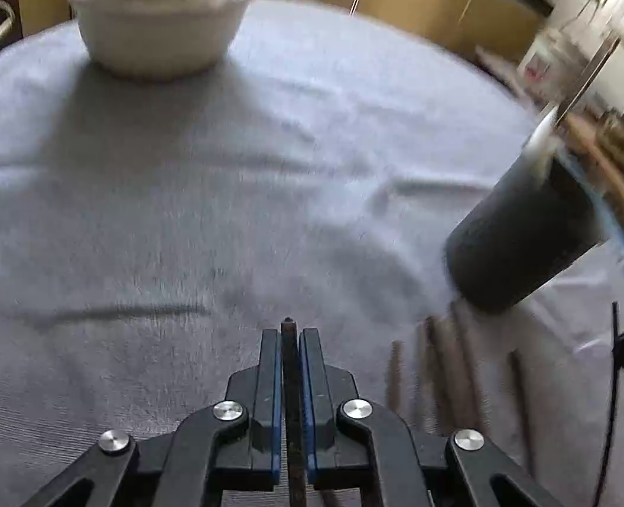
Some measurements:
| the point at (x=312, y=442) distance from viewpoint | 7.2 centimeters |
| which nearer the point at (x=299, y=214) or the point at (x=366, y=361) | The point at (x=366, y=361) |
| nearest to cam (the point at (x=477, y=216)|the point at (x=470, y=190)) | The point at (x=477, y=216) |
